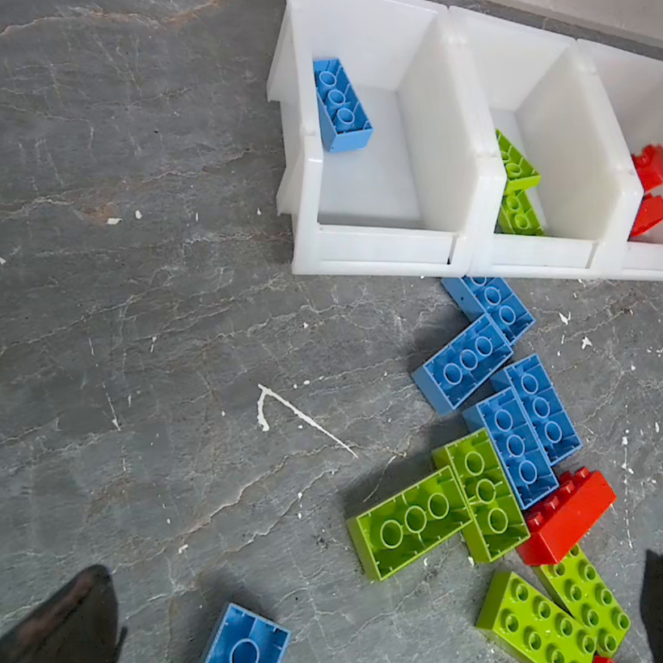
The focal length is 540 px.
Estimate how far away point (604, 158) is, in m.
0.403
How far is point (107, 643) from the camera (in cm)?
9.1
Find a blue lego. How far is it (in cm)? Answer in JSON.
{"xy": [473, 356], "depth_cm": 35.3}
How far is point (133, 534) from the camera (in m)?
0.265
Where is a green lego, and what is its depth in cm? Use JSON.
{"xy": [521, 618], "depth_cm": 30.1}
